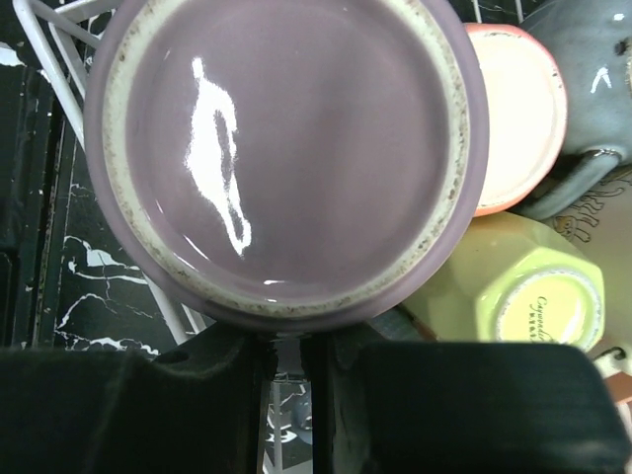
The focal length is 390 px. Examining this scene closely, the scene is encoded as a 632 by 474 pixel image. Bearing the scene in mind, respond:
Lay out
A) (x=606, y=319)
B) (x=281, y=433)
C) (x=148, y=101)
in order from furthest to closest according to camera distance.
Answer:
(x=281, y=433) → (x=606, y=319) → (x=148, y=101)

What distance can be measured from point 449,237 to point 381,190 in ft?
0.057

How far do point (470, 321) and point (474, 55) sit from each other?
11.7 cm

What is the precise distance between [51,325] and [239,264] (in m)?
0.286

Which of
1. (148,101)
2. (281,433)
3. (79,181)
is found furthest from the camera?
(281,433)

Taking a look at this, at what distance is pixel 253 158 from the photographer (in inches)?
3.17

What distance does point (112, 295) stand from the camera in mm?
292

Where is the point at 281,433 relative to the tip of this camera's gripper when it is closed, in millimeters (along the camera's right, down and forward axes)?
(-22, 150, 186)

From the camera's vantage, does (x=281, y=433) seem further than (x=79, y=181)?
Yes

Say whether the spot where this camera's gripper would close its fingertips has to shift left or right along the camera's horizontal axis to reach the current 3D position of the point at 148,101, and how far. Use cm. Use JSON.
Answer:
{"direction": "left", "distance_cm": 2.5}

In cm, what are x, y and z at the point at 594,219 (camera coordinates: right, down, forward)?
(13.8, -1.0, 19.0)

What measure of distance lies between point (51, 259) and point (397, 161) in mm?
293

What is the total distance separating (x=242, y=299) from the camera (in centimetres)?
8.0

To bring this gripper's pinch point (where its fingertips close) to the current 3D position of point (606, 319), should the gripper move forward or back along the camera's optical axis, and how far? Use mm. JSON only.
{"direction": "forward", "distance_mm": 34}

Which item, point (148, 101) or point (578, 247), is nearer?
point (148, 101)

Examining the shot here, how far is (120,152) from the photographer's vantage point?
0.075 meters

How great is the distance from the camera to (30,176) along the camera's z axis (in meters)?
0.267

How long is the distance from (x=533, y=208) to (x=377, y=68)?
0.571 ft

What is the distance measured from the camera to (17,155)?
263mm

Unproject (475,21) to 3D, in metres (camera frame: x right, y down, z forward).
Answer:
(0.114, -0.158, 0.276)

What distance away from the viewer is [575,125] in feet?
0.598

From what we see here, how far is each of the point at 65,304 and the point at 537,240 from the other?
31.3cm

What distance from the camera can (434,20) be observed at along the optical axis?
0.071 meters

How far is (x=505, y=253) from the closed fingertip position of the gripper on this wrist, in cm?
8.8

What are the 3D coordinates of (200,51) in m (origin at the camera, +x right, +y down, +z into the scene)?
(-0.022, -0.037, 0.075)

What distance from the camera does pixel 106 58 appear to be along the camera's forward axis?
2.75 inches

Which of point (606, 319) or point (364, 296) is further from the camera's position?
point (606, 319)
